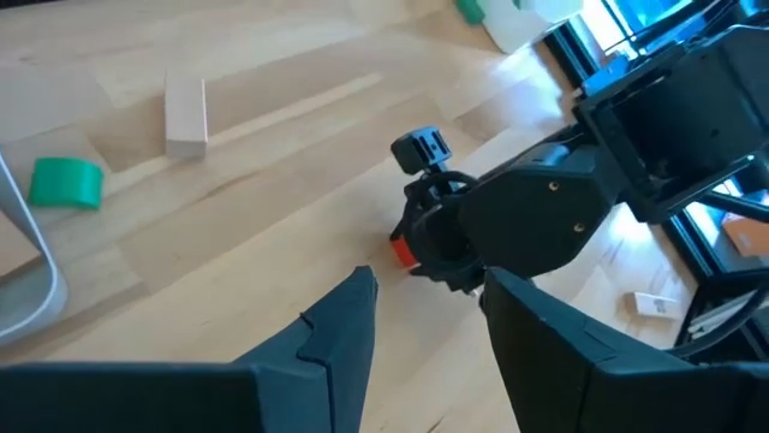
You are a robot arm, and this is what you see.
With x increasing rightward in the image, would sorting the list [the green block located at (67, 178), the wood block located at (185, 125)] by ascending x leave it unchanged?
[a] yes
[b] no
a

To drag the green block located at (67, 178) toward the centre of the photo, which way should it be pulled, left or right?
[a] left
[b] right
b

